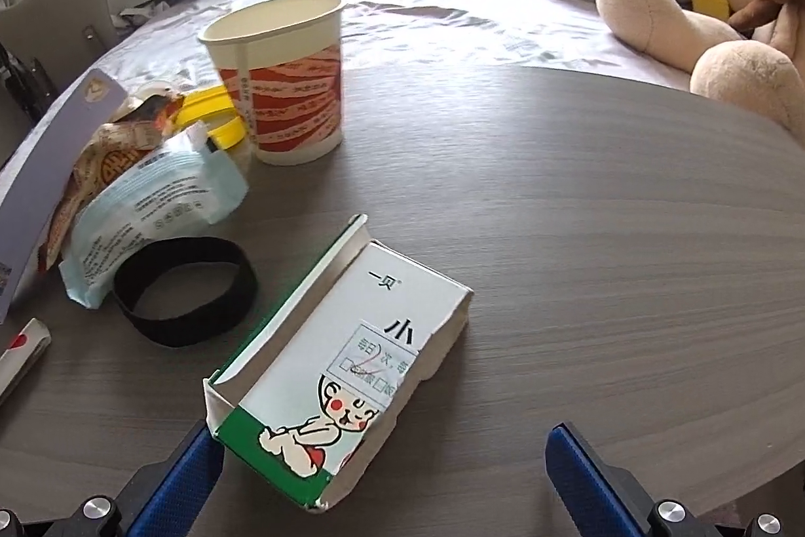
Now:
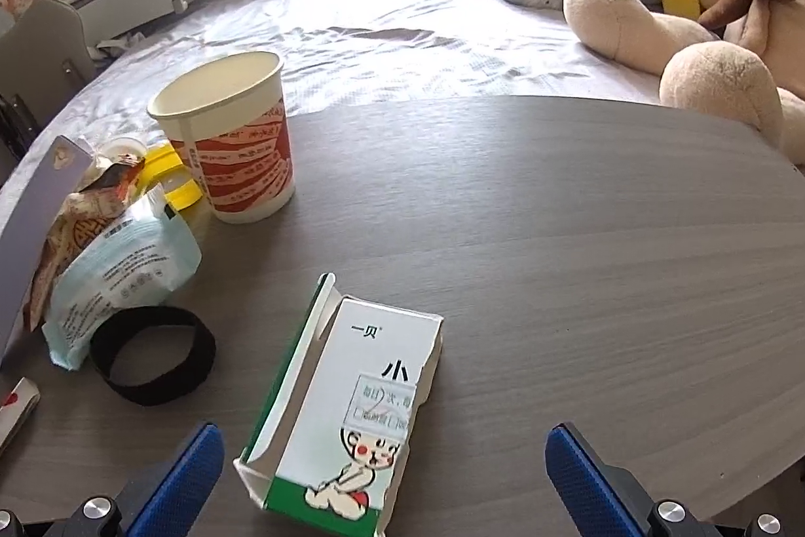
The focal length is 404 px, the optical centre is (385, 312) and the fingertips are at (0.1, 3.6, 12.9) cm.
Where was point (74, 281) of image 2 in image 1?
[101, 212]
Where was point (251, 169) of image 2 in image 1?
[304, 105]
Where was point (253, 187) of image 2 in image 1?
[303, 126]
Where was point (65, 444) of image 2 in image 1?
[77, 390]
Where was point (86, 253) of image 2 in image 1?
[117, 184]
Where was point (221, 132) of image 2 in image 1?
[279, 61]
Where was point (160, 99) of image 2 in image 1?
[216, 30]
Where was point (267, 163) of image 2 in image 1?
[321, 102]
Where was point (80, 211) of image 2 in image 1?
[113, 141]
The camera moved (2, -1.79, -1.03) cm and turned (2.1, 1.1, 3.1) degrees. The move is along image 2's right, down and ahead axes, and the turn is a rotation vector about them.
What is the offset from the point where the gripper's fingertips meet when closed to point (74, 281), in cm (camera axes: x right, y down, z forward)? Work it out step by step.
Match in image 1: (101, 212)
Lens distortion: too large to triangulate
Depth ≈ 15.8 cm
Right of the camera ≈ -15.6 cm
Down from the camera ≈ -1.5 cm
Offset = (right, down, depth) - fingertips = (-15.6, -1.5, 15.8) - (0.1, 3.6, 12.9) = (-15.7, -5.1, 2.9) cm
Between the fingers? no
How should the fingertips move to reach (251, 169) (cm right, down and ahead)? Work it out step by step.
Match in image 1: (304, 105)
Lens distortion: too large to triangulate
Depth ≈ 18.3 cm
Right of the camera ≈ -6.7 cm
Down from the camera ≈ -7.1 cm
Offset = (right, down, depth) - fingertips = (-6.7, -7.1, 18.3) - (0.1, 3.6, 12.9) = (-6.8, -10.7, 5.4) cm
Between the fingers? no
